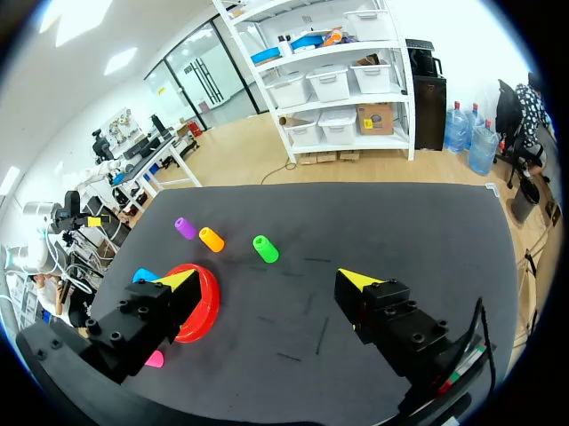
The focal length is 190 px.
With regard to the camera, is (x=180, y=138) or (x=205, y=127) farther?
(x=205, y=127)

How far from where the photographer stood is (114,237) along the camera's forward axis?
1583 millimetres

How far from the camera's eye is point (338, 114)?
1343 mm

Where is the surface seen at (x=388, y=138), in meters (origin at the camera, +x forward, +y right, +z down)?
(1.241, 0.933, -0.553)

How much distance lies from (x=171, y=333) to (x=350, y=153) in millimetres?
1636

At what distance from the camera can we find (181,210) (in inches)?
22.34

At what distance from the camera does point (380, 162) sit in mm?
1316

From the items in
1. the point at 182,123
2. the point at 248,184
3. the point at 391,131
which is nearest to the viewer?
the point at 391,131

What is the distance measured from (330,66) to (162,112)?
4466mm

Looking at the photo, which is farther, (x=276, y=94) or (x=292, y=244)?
(x=276, y=94)

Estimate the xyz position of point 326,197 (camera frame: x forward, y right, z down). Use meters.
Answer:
(0.373, 0.108, -0.020)

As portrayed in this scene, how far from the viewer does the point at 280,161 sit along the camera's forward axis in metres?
1.90

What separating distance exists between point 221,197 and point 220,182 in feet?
5.41

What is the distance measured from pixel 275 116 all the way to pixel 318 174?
0.61m

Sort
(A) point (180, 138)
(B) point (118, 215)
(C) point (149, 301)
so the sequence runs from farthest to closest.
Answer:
(A) point (180, 138), (B) point (118, 215), (C) point (149, 301)

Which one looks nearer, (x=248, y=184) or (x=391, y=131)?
(x=391, y=131)

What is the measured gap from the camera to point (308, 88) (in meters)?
1.25

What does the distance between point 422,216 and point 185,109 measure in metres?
4.66

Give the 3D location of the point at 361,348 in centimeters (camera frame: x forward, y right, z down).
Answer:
(17.3, 11.4, 18.5)

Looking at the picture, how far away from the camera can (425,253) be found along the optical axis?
21.5 centimetres

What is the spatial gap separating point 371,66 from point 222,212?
1.24 meters

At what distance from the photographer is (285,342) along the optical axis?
8.57 inches

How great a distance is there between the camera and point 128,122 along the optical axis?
3065 mm
